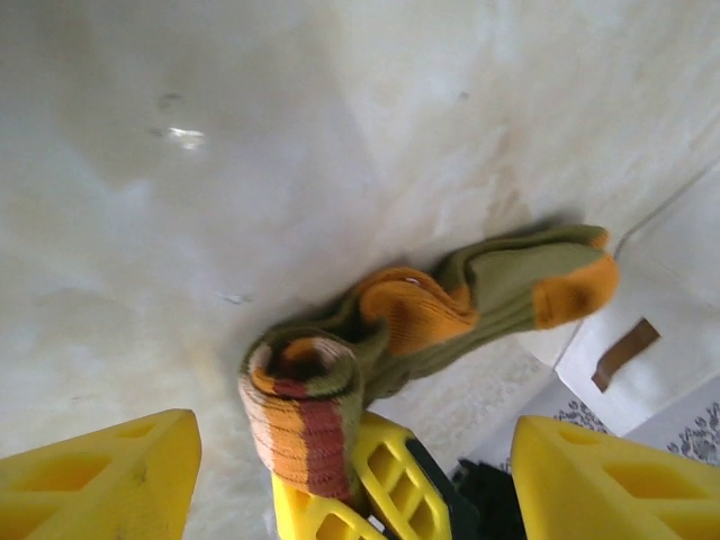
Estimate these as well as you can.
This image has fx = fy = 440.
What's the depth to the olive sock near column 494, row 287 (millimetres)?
About 195 millimetres.
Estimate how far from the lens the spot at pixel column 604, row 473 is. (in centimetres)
About 6.7 centimetres.
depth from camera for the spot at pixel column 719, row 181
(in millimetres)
About 354 millimetres.
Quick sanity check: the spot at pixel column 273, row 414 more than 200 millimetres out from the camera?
No.
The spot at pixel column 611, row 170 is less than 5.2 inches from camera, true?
No.
